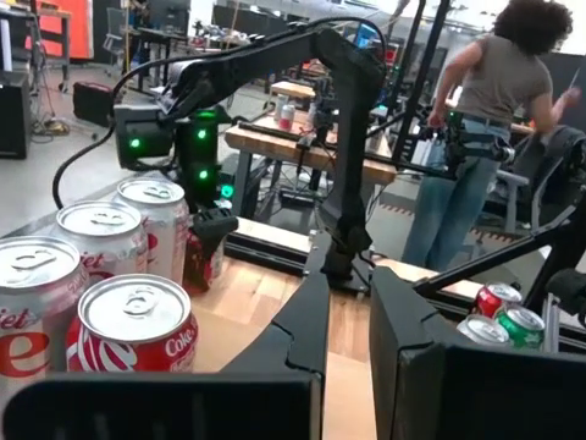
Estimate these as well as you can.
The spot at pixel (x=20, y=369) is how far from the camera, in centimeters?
Roughly 20.9 cm.

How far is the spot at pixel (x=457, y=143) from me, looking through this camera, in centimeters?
Around 174.2 cm.

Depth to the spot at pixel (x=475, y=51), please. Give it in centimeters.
Approximately 171.6 cm.

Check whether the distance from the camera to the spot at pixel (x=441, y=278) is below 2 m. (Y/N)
Y

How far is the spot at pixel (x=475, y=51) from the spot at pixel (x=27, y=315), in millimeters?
roughly 1941 mm

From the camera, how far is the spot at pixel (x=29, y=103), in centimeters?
I'd say 308.0 cm.

